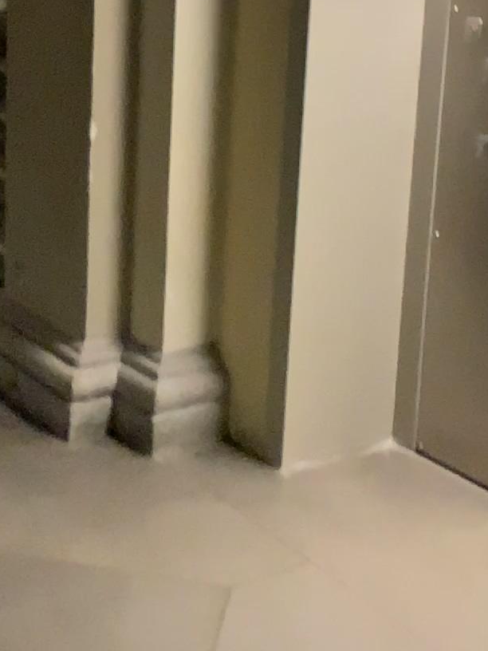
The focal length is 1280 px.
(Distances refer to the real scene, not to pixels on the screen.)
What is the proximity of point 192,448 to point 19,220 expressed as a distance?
2.85 feet

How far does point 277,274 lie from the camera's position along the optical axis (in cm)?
344

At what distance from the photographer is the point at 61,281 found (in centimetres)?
372

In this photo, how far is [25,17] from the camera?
3585 mm

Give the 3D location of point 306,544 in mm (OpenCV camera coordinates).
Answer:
(150, 520, 3169)

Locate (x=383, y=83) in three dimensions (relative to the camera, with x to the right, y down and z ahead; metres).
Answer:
(0.38, -0.65, 3.39)

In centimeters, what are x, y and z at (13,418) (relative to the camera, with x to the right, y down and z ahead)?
(-67, 27, 378)

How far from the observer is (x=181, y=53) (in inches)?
133

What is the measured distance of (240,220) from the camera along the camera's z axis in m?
3.54

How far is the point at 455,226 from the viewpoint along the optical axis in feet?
11.3

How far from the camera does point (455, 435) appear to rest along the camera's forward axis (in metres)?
3.57

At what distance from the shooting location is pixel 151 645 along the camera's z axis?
271 cm

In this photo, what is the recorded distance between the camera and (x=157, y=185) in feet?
11.5
